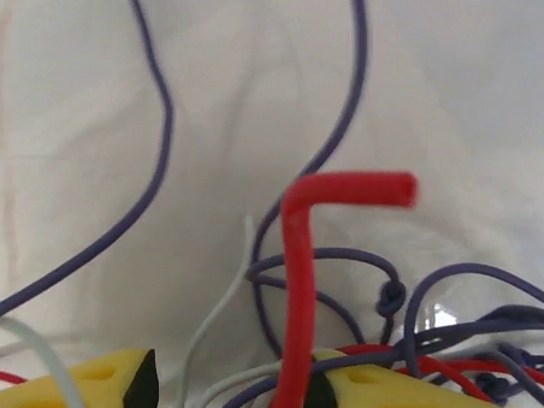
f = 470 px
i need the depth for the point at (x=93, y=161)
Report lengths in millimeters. About 97 millimeters from the camera.
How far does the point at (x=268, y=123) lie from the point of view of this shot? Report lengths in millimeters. 99 millimeters.
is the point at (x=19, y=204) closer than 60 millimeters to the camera no
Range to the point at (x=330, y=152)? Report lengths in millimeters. It's about 101 millimeters away.
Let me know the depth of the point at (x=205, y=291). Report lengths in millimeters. I'd estimate 102 millimeters.
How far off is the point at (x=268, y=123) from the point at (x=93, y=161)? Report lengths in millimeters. Just about 38 millimeters.
